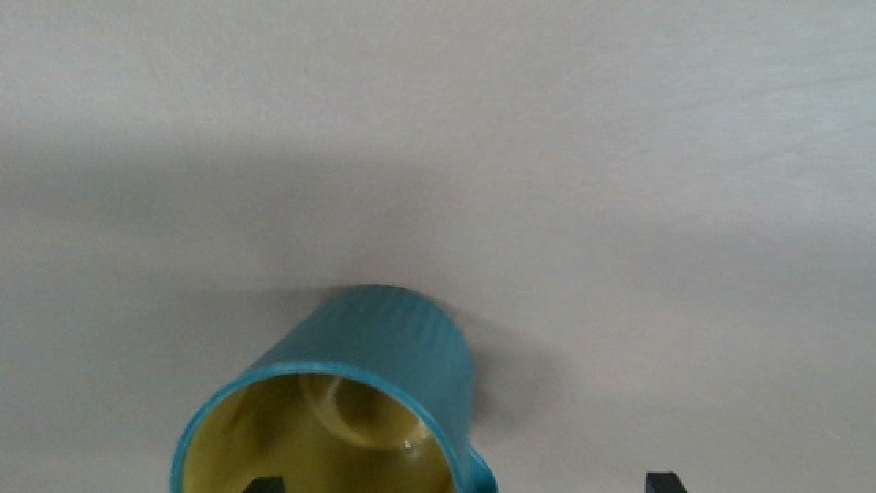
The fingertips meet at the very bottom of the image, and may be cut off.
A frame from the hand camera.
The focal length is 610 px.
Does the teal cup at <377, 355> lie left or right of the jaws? left
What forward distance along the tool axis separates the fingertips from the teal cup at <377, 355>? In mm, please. roughly 23mm
